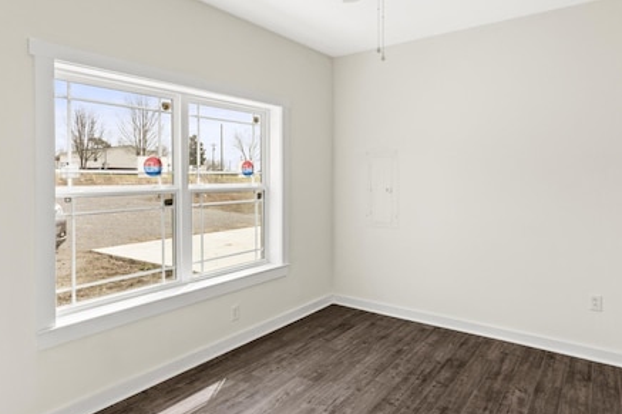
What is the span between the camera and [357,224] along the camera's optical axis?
4.27 metres

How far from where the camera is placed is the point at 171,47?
2.82 metres

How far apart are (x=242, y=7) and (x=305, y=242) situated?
2286 millimetres

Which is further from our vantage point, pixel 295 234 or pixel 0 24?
pixel 295 234

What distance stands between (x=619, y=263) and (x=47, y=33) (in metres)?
4.09

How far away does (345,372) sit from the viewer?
9.64ft

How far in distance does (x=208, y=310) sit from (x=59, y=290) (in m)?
1.03

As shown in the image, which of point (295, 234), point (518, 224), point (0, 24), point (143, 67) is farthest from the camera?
point (295, 234)

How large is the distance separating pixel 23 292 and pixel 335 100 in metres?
3.26

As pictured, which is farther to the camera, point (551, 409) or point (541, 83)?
point (541, 83)

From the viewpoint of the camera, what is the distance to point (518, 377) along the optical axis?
273 centimetres

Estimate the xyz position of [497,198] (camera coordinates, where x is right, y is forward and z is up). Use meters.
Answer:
(1.67, 3.30, 0.08)

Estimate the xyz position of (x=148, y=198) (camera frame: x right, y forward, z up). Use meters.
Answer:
(-1.18, 2.97, 0.07)

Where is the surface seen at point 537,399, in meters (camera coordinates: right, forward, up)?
(1.48, 2.46, -1.25)

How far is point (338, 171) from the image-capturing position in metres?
4.41

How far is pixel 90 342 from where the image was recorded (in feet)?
8.30

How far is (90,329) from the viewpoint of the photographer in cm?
251

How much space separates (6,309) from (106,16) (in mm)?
1776

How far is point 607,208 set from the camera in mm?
2785

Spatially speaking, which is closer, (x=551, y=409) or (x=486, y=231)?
(x=551, y=409)

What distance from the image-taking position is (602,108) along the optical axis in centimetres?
276

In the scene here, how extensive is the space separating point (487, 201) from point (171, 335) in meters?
2.80

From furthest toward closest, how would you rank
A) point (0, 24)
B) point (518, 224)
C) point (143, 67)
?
point (518, 224) > point (143, 67) > point (0, 24)
